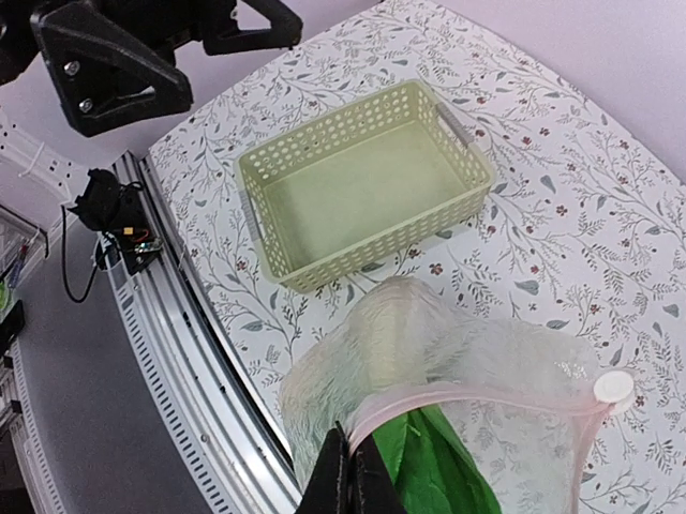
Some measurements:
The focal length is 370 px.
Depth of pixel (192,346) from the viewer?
Somewhere near 18.9 inches.
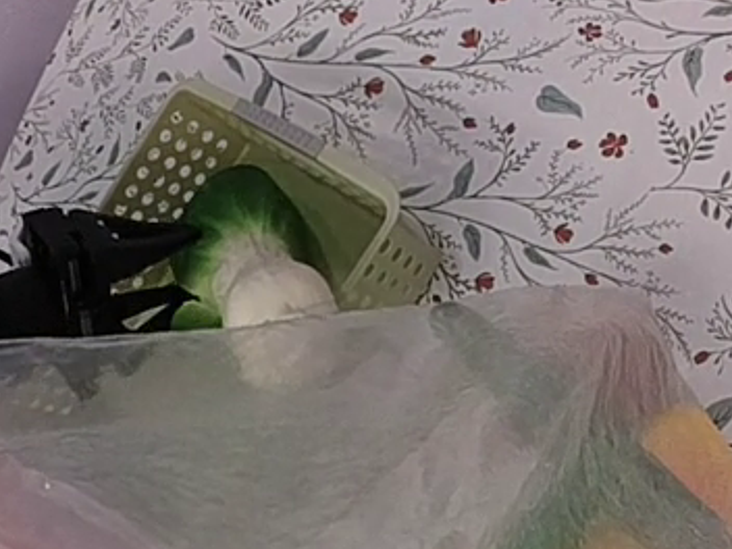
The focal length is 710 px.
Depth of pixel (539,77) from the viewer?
Somewhere near 16.6 inches.
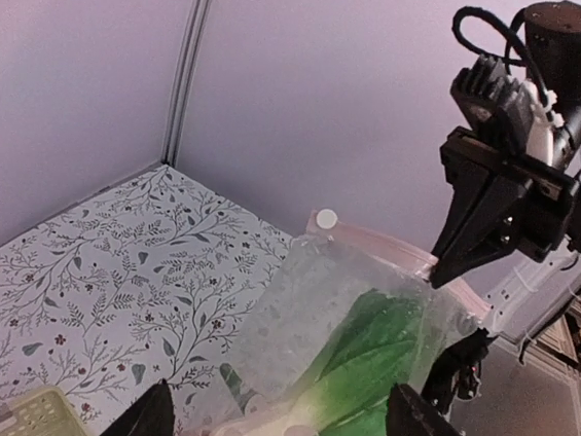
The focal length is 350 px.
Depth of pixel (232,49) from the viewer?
Somewhere near 27.7 inches.
